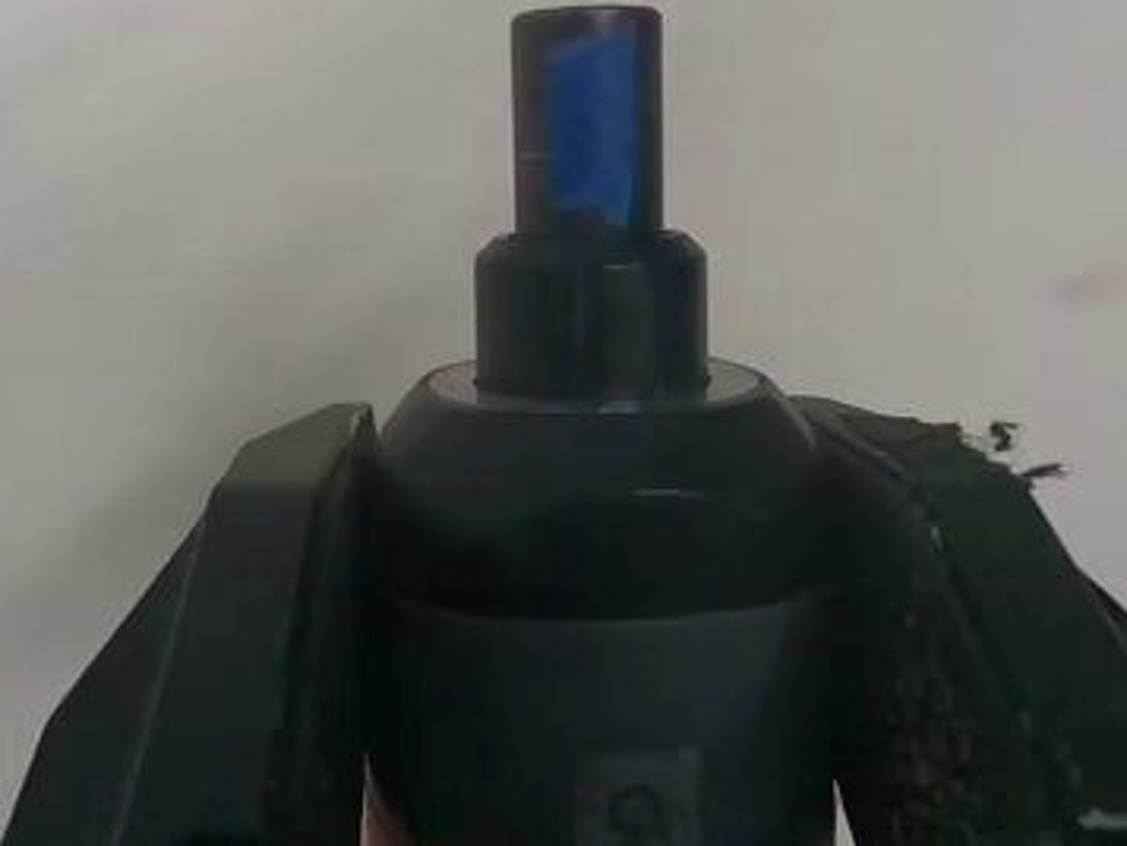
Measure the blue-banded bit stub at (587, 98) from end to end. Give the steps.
Actual size ≈ 1.4 cm
Edge pixels: (587, 7), (587, 232)
Size in pixels = 232 − 7 = 225 px
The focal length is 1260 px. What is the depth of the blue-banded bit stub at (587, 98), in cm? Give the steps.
Depth = focal length × actual size ÷ size in pixels = 1260 × 1.4 ÷ 225 = 7.8 cm
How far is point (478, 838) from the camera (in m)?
0.080
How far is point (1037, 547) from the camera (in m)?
0.069
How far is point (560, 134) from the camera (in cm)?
8.0
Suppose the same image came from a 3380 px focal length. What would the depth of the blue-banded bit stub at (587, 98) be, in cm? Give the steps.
Depth = focal length × actual size ÷ size in pixels = 3380 × 1.4 ÷ 225 = 21.0 cm
